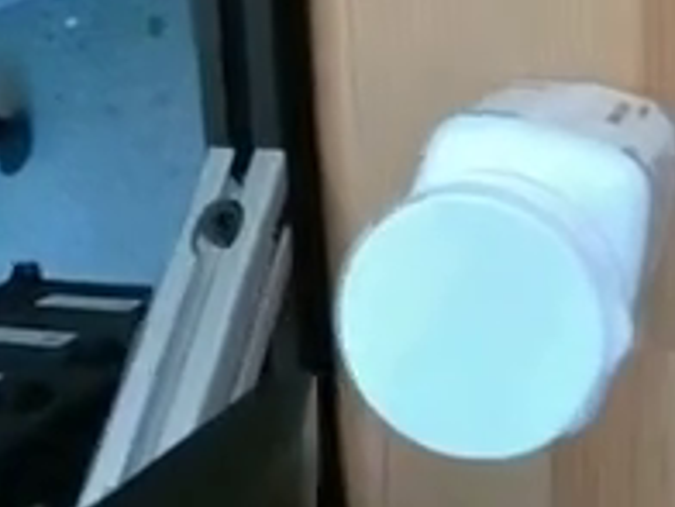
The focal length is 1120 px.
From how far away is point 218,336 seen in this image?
0.236m

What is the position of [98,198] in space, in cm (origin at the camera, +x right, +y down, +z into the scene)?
(-25.5, -6.1, 123.8)

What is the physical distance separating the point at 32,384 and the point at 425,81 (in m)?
0.206

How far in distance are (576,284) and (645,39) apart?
0.088m

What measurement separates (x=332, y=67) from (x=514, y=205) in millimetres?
106

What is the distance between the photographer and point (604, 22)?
0.218 metres

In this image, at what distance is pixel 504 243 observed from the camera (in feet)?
0.487

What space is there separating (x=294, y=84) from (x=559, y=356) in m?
0.117

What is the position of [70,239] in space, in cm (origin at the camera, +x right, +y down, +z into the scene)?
(-29.2, -1.6, 127.1)

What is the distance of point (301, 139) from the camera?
0.251 m

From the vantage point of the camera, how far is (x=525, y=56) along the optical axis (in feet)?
0.744

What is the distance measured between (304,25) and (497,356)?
0.382 ft

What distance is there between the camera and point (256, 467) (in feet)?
0.268

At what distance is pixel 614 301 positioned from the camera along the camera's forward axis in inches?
5.83

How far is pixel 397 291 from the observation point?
15.6cm

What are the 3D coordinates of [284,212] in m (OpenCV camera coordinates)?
(-0.011, -0.009, 0.253)

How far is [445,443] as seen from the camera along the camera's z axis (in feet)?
0.521
